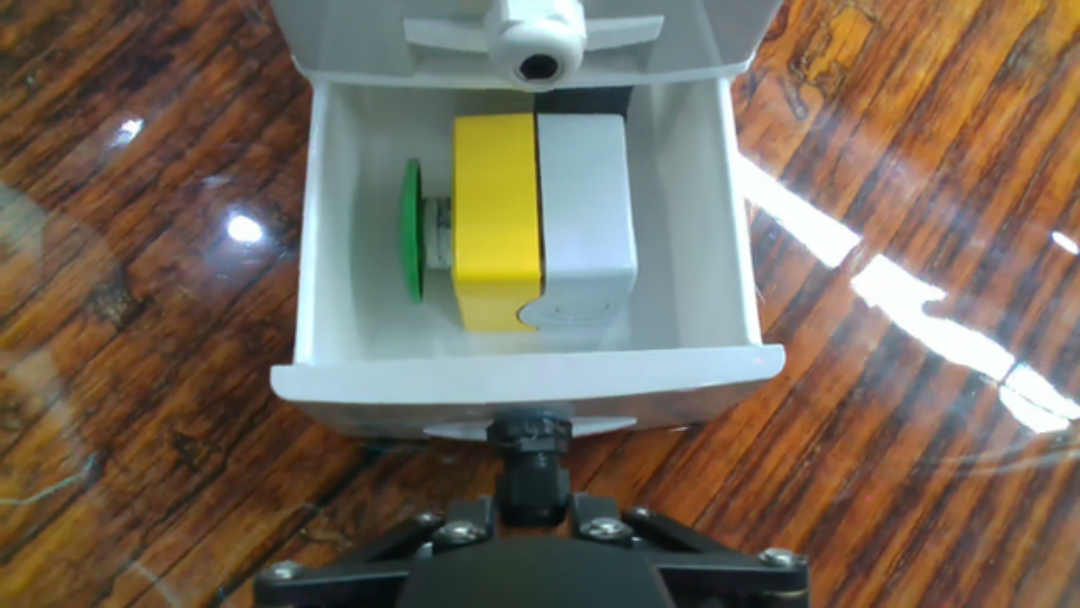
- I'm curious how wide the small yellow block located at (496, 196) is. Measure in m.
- 0.030 metres
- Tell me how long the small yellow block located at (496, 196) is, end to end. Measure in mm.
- 84 millimetres
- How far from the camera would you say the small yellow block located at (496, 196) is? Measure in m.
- 0.271 metres
